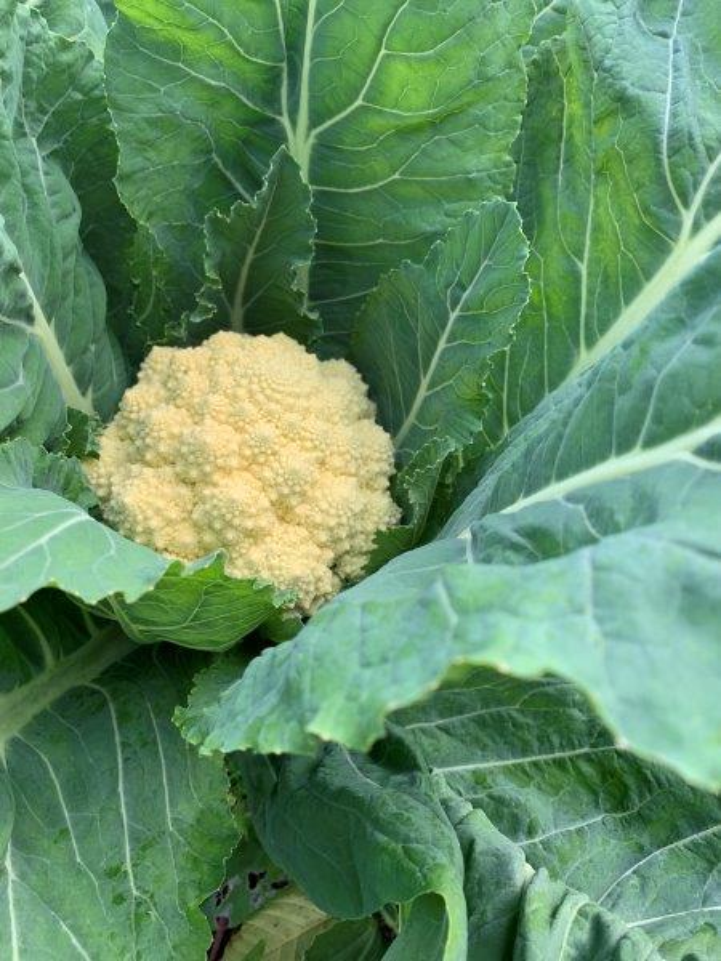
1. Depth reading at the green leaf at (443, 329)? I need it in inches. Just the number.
31.2
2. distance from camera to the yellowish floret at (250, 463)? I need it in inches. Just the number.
31.5
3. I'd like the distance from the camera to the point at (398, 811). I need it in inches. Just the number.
27.7
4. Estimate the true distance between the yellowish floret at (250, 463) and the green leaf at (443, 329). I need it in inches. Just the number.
4.3
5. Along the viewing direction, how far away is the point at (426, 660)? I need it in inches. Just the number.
22.1
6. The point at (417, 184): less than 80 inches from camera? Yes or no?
yes
